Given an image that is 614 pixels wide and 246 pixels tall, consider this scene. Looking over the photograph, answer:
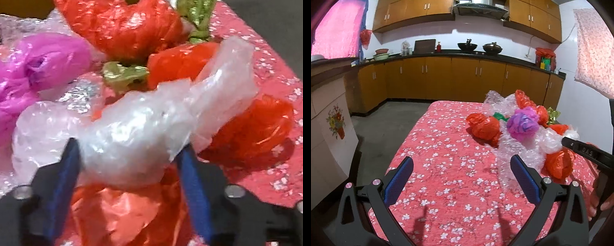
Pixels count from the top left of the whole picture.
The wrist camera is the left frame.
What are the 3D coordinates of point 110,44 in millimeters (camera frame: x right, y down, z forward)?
(-43, -82, 252)

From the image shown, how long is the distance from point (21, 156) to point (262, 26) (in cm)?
144.6

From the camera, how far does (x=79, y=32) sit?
258mm

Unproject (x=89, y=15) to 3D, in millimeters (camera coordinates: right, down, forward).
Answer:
(-66, -115, 247)

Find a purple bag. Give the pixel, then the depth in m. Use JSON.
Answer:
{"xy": [20, 82], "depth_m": 0.166}

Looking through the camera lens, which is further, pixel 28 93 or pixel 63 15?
pixel 63 15

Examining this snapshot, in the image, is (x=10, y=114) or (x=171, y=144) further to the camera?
(x=10, y=114)

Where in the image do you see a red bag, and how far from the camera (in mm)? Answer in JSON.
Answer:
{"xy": [127, 230], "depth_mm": 108}

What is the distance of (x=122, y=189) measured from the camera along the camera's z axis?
0.119m

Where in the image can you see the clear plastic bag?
[156, 127]

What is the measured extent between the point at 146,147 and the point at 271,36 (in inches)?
52.32

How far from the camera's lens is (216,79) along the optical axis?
12.4cm

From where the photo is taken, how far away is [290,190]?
0.167m

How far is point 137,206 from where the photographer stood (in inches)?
4.57

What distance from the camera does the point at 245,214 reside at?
7.1 centimetres

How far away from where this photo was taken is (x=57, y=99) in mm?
177

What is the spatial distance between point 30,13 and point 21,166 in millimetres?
1690

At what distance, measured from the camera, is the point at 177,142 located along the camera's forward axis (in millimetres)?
110

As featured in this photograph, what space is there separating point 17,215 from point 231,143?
5.99 inches

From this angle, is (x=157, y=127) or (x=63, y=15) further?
(x=63, y=15)
